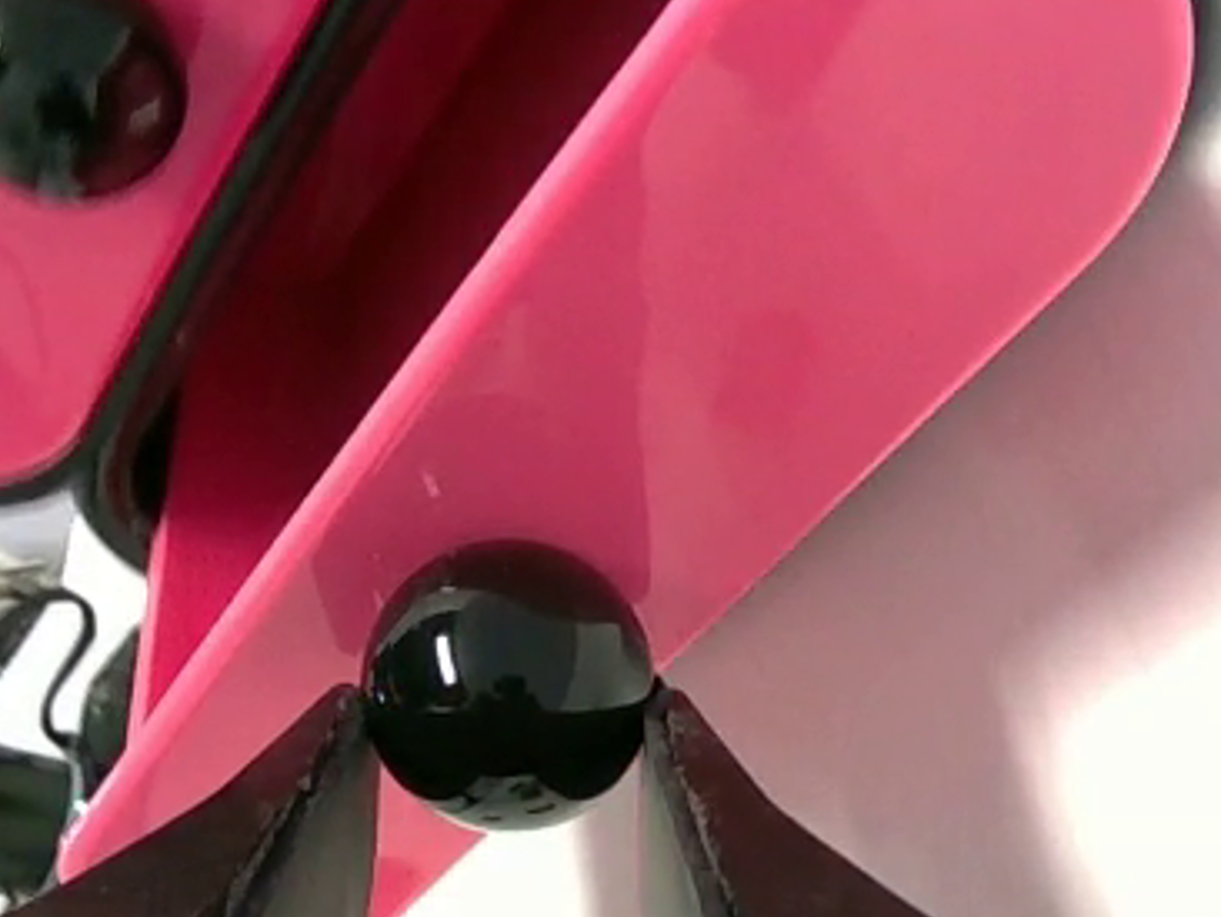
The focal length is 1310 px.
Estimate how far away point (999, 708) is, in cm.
20.2
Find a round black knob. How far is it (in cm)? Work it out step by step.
Pixel: (512, 675)
Endpoints: (368, 686), (652, 686)
Apparent size = 652 − 368 = 284 px
Real size ≈ 2.9 cm
Distance = focal length × real size / apparent size = 1310 × 2.9 / 284 = 13.4 cm
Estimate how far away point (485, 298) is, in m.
0.120
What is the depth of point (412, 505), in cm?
13.8
